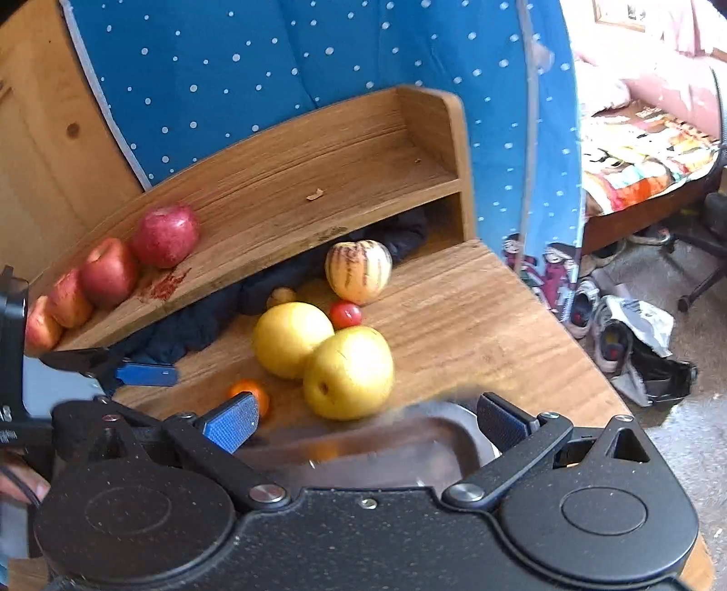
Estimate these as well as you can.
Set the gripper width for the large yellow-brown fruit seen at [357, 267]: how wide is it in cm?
5.1 cm
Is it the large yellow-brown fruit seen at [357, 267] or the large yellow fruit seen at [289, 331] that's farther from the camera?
the large yellow-brown fruit
